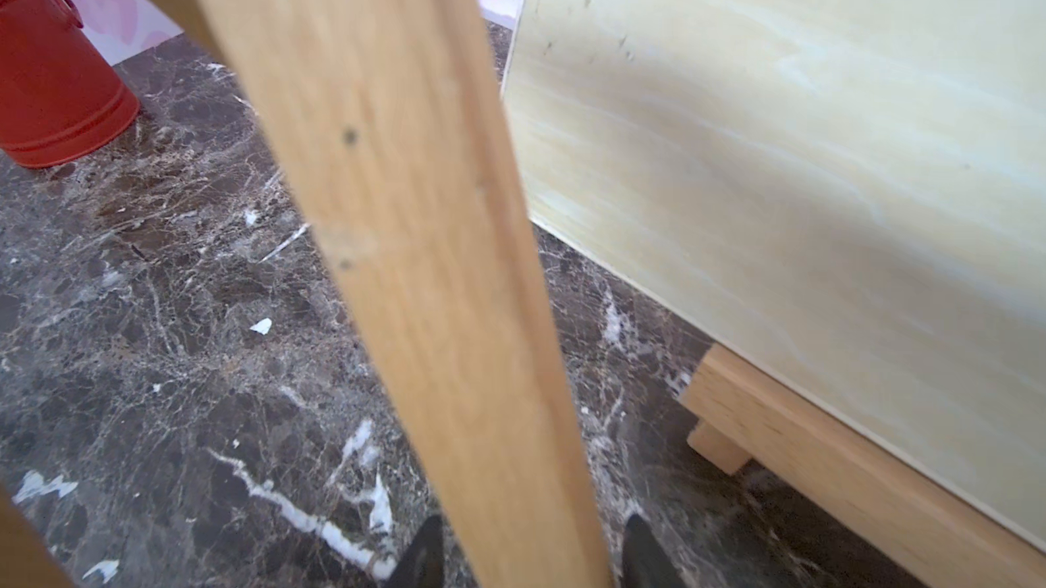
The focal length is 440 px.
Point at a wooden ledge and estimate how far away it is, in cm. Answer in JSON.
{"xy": [857, 460], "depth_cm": 12.0}
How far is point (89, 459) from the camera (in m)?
0.198
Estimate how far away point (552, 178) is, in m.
0.181
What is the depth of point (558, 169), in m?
0.178
